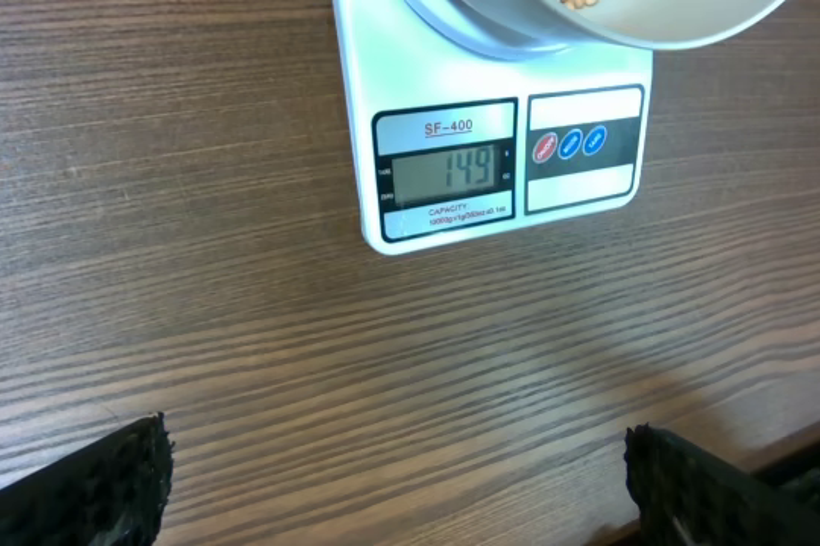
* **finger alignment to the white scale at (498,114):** 3.8 centimetres right, 4.0 centimetres up
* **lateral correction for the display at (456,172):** Right
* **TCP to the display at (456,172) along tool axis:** 14.3 centimetres
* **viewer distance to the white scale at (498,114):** 21.3 centimetres
